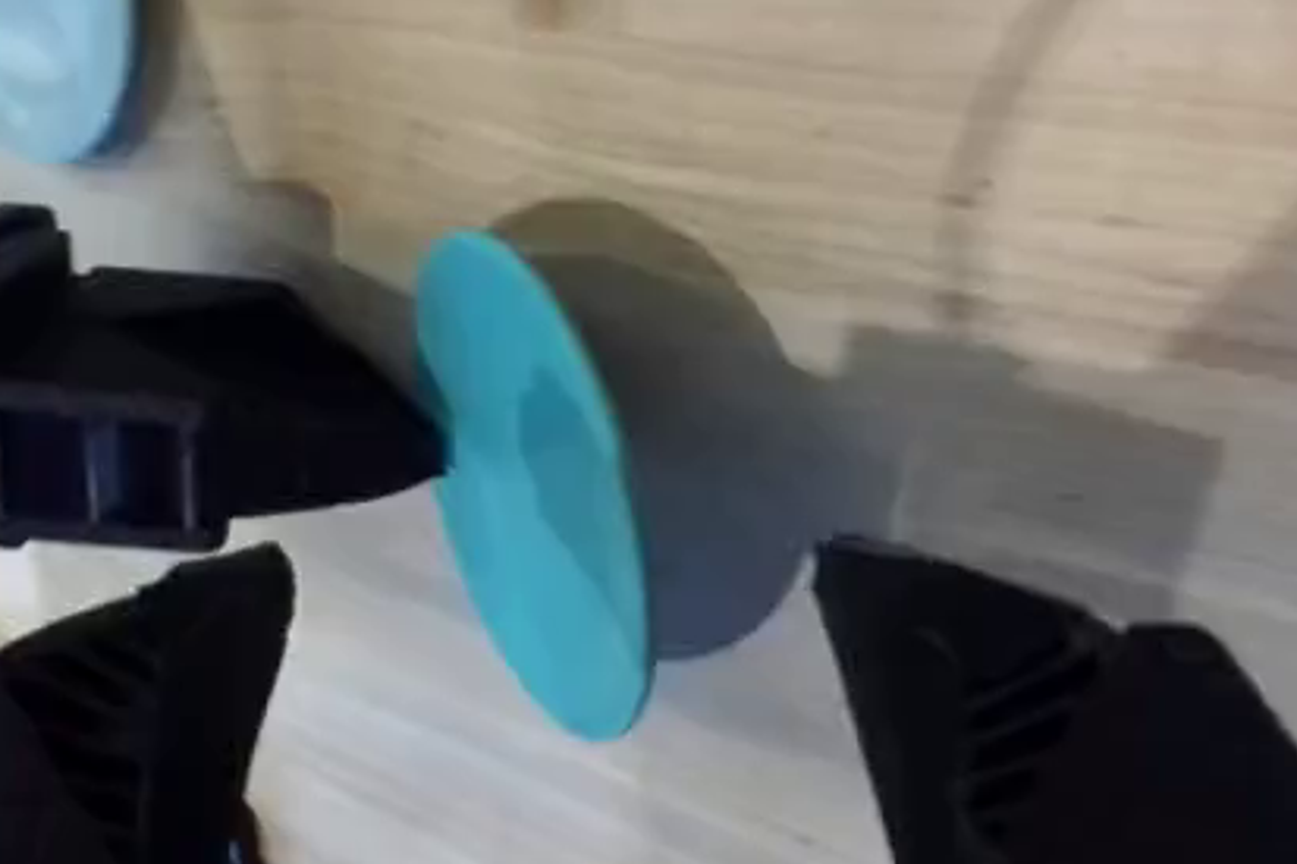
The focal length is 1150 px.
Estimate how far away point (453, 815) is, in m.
0.369
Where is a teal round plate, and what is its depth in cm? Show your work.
Location: (535, 485)
Edge pixels: (487, 237), (578, 735)
Apparent size = sqrt((578 - 487)**2 + (735 - 237)**2) = 506 px
Real size ~ 10.9 cm
Depth = focal length * real size / apparent size = 1150 * 10.9 / 506 = 24.8 cm
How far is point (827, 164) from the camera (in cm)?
21.4
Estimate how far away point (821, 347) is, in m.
0.229
